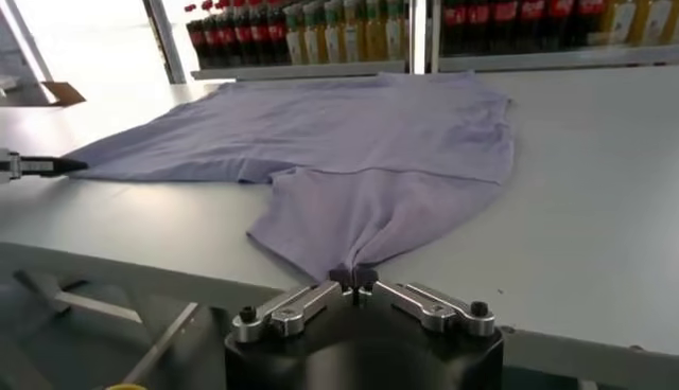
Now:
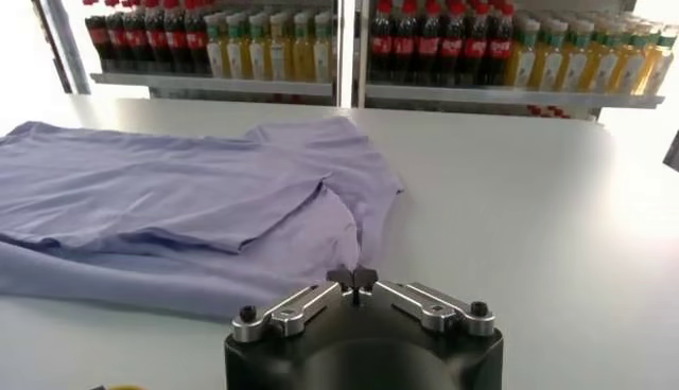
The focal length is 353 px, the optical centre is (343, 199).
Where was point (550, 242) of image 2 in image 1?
[629, 178]
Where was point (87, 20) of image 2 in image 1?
[188, 25]
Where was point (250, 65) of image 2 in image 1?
[326, 49]
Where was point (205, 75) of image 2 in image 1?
[285, 64]
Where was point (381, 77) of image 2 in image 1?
[455, 50]
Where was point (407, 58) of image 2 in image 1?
[483, 27]
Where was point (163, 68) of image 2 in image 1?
[249, 60]
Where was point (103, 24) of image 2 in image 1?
[200, 27]
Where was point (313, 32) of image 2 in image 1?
[385, 11]
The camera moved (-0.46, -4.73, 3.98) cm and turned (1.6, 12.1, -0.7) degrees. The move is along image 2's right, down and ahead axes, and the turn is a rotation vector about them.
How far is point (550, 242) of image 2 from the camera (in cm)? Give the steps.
Same point in image 1: (629, 178)
Lens distortion: small
With the camera's turn undone = (629, 178) rotated by (-1.6, -12.1, 0.7) degrees = (522, 193)
Shift in y = 193 - 242 = -49 px
Pixels from centre = 193 - 199 = -6 px
Depth = (focal length * move down - pixels from centre * move ahead) / shift = (353 * (-4.73) - (-6) * 3.98) / (-49) = (-1669.69 - (-23.88)) / (-49) = -1645.81 / (-49) = 33.6 cm
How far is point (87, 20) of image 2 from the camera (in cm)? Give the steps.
Same point in image 1: (188, 25)
Lens distortion: small
With the camera's turn undone = (188, 25) rotated by (-1.6, -12.1, 0.7) degrees = (94, 13)
Shift in x = 94 - 87 = 7 px, too small to triangulate
Depth by eye ≈ 118.4 cm
